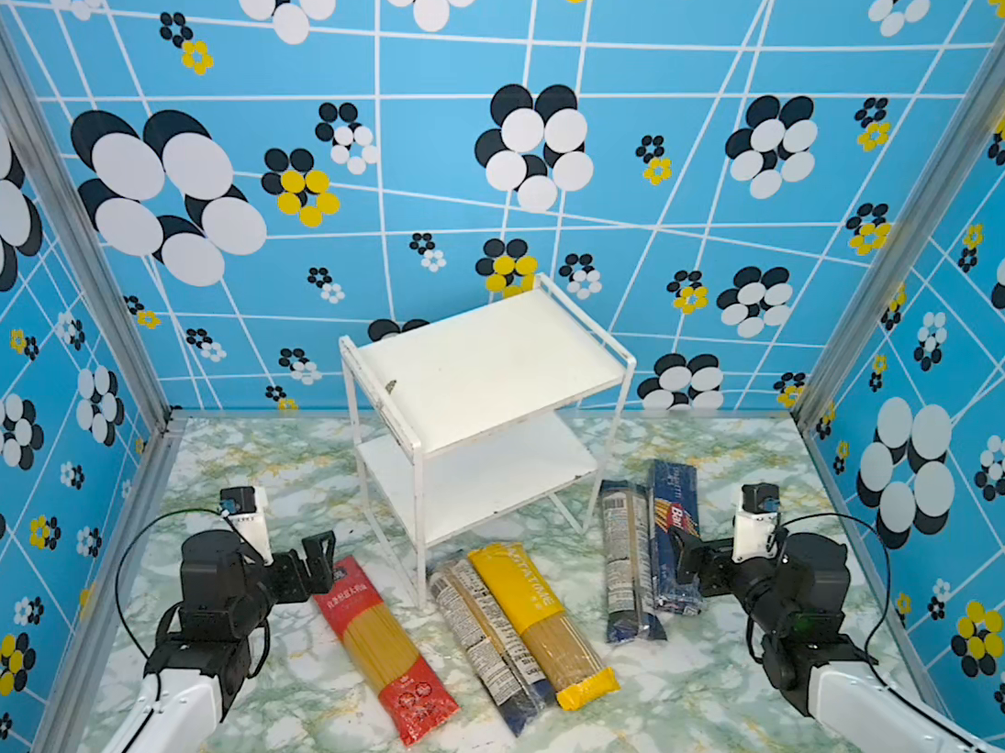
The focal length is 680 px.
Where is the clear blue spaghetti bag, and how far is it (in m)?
(468, 609), 0.942 m
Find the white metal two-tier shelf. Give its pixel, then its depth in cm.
(466, 416), 76.6 cm
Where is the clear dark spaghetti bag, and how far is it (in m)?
(628, 612), 0.938 m
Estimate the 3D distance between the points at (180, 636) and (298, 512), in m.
0.451
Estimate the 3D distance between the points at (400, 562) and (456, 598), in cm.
11.9
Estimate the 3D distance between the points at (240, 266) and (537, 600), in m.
0.675
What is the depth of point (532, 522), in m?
1.080
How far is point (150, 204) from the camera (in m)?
0.960
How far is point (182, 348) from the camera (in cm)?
116.1
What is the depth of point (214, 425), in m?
1.216
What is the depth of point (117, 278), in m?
1.049
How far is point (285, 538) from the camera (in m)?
1.063
